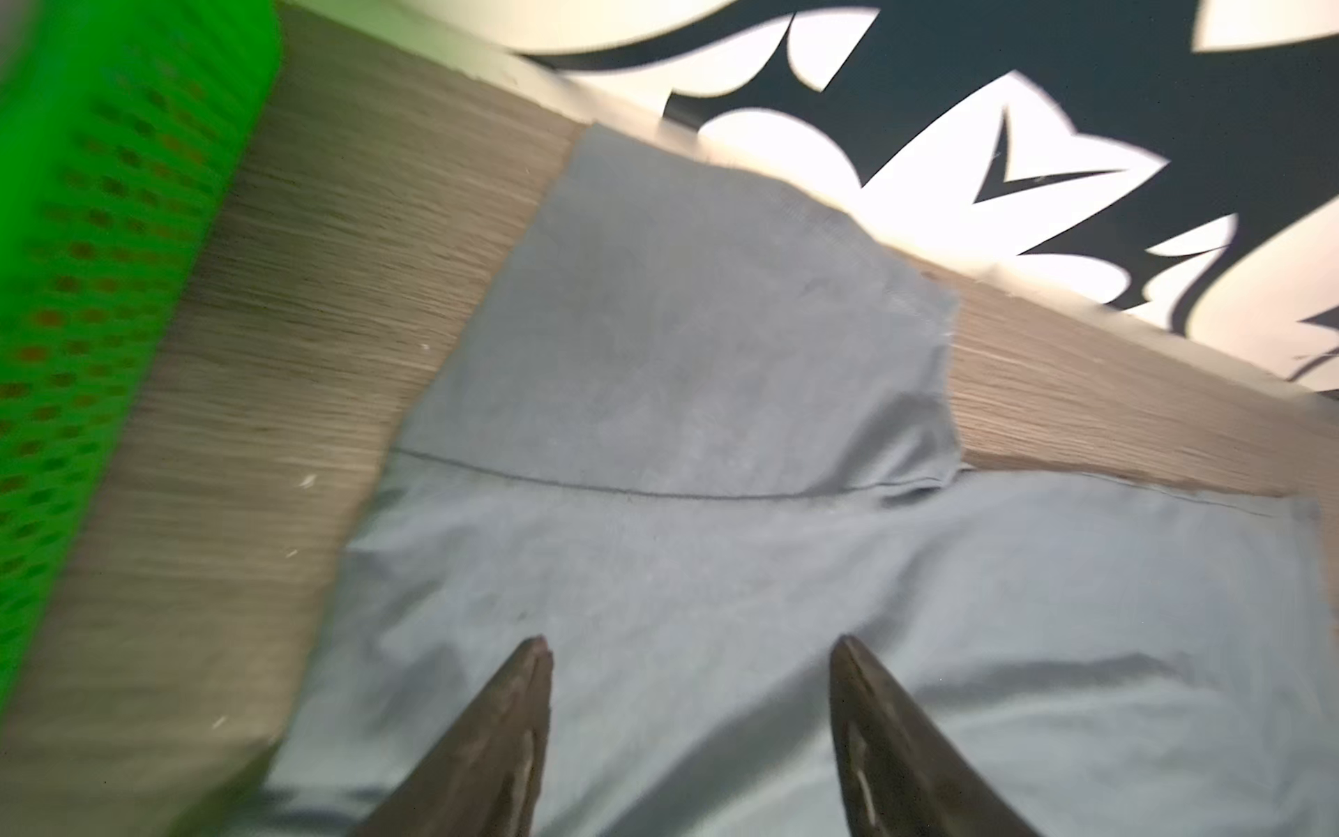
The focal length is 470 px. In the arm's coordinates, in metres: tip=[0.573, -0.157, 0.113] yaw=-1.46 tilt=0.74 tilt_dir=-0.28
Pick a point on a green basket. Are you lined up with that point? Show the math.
Green basket: pixel (137, 82)
Where the gripper would land if it went straight down: (598, 597)
Error right in the image ~ -0.120 m
Error up in the image ~ 0.121 m
Image right, in the arm's axes = (cos(yaw), sin(yaw)) = (cos(-1.46), sin(-1.46)) = (0.111, -0.994)
Image up, in the arm's axes = (-sin(yaw), cos(yaw)) = (0.994, 0.111)
Move = error right * image right + error up * image up = -0.120 * (0.111, -0.994) + 0.121 * (0.994, 0.111) = (0.107, 0.133) m
Target = tip + move = (0.573, -0.157) + (0.107, 0.133) = (0.680, -0.024) m
Length of the move = sqrt(0.107**2 + 0.133**2) = 0.171 m
Lined up (within 0.02 m)? 0.171 >= 0.02, so no
